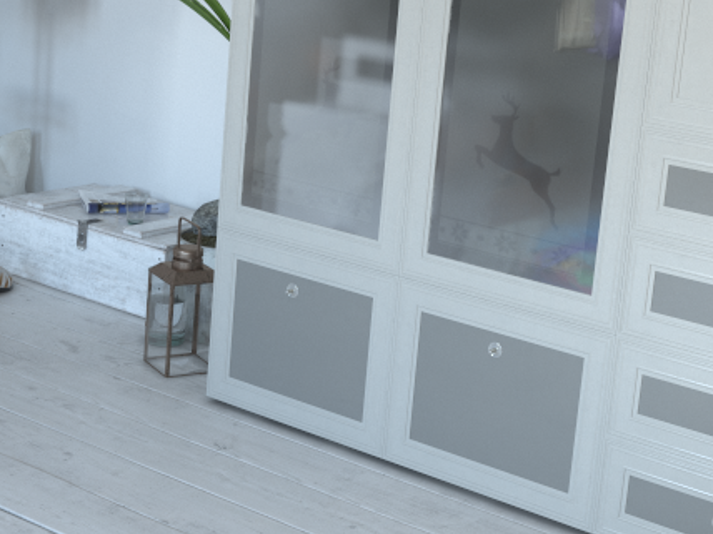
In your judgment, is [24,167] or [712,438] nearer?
[712,438]

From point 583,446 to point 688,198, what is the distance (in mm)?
512

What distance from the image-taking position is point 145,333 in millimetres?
3485

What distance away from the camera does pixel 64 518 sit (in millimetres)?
2651

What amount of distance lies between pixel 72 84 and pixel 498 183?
61.0 inches

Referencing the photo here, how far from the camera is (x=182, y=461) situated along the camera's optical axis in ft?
9.65

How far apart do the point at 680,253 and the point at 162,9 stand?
2.12m

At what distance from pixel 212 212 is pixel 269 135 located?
190 cm

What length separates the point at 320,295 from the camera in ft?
9.96

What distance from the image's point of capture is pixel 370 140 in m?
5.58

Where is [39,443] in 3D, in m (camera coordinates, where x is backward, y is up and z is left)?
(-2.97, -0.35, 0.63)

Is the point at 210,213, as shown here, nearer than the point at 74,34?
Yes

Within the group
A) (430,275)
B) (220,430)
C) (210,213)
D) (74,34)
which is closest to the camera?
(430,275)

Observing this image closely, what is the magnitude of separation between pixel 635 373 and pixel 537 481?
313 mm

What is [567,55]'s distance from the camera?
525cm

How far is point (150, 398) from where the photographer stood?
3.26 metres

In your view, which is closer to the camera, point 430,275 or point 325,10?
point 430,275

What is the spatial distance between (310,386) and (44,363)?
707mm

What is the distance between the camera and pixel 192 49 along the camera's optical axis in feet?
13.6

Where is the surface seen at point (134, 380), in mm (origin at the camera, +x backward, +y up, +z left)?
(-3370, -253, 500)

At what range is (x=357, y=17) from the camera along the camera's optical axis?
5418mm

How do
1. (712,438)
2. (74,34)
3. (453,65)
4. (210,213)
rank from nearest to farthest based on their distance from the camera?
(712,438) < (210,213) < (74,34) < (453,65)

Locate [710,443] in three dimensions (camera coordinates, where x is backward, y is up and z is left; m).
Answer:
(-2.56, -0.30, -0.61)
